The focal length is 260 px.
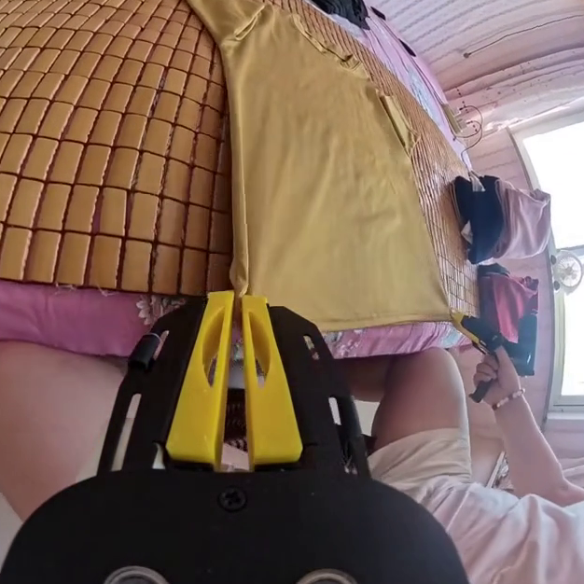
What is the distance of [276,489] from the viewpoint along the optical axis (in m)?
0.048

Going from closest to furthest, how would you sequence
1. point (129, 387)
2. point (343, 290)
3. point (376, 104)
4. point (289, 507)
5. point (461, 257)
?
point (289, 507) < point (129, 387) < point (343, 290) < point (376, 104) < point (461, 257)

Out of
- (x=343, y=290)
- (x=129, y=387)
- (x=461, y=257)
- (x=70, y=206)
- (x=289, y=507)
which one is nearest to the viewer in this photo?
(x=289, y=507)

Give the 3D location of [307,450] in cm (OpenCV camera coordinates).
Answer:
(0.5, 4.1, 6.3)

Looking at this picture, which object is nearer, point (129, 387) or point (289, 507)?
point (289, 507)

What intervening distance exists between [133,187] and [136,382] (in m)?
0.173

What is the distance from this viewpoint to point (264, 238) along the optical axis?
0.251 m

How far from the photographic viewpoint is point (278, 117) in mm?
288

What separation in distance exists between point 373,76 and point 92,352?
0.855 meters

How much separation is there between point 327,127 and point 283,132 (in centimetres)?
10.1

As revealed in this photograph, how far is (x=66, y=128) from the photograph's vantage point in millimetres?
139

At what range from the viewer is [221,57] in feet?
0.809

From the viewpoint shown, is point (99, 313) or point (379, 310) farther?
point (379, 310)

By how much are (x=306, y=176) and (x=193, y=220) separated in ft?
0.520

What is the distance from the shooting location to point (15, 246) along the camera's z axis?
11.6cm

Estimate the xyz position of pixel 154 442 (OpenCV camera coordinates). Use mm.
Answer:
(-34, 40, 55)

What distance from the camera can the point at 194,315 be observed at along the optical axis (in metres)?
0.097

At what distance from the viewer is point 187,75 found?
214mm

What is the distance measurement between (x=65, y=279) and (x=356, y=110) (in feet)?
1.691

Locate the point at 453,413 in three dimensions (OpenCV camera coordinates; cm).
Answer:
(30.7, 21.8, 41.4)

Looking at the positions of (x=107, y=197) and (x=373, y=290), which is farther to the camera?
(x=373, y=290)

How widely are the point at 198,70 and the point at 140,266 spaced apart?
0.777 ft

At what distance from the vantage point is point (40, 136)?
4.91 inches
